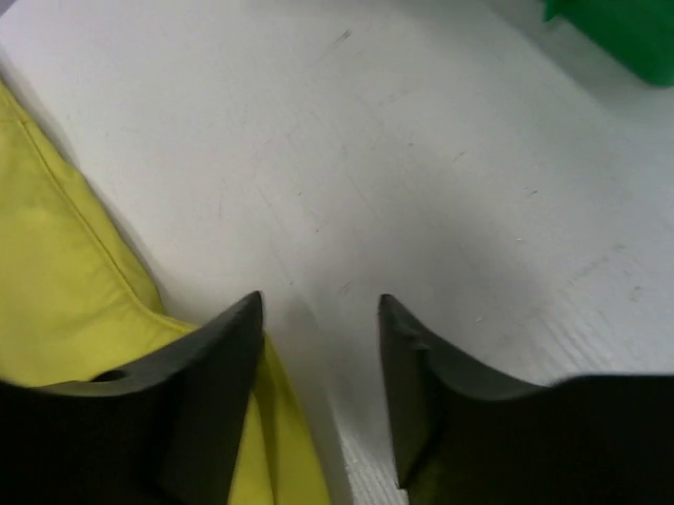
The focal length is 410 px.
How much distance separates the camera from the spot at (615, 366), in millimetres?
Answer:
138 millimetres.
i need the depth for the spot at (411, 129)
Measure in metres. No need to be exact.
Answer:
About 0.18 metres from the camera.
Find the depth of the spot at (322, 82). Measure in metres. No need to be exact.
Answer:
The depth is 0.20 metres.
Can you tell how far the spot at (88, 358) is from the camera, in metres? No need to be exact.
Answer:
0.19 metres.
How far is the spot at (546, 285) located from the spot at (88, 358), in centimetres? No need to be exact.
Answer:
Around 20 centimetres.
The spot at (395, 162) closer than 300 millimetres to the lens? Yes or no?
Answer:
yes
